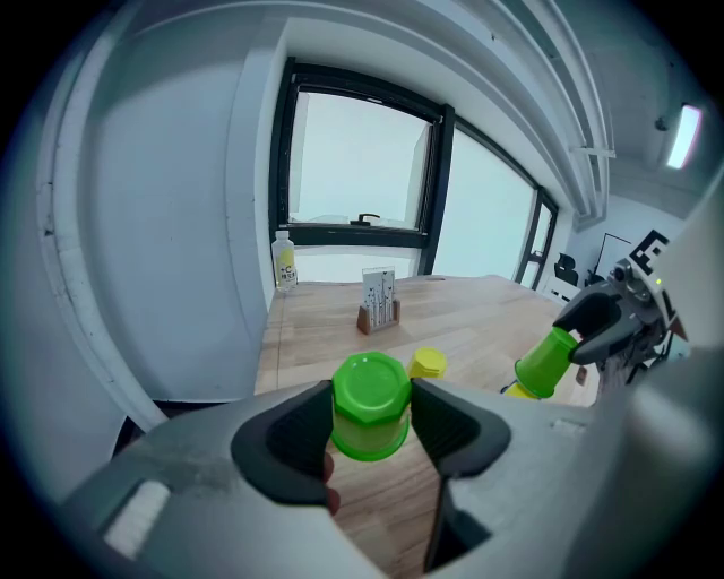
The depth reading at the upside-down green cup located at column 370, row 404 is 84 millimetres.
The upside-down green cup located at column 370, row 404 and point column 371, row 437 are 26 millimetres apart.
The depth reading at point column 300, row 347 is 321 millimetres.
